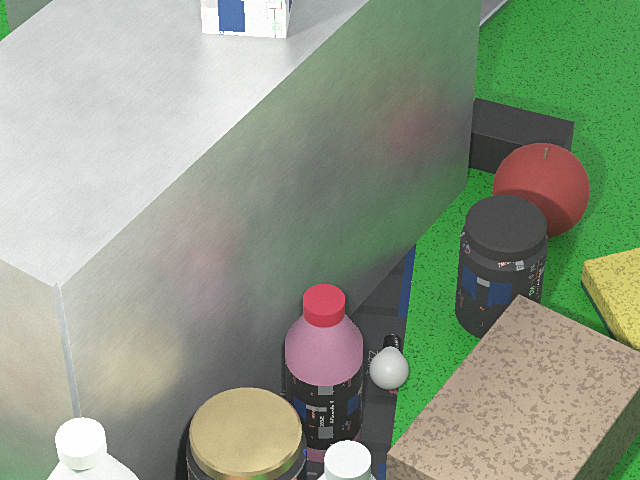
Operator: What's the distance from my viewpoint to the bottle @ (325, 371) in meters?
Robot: 1.23
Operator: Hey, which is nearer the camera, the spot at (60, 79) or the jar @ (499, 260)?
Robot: spot at (60, 79)
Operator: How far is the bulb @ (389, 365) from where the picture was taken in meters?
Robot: 1.33
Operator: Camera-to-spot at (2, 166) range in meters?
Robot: 1.08
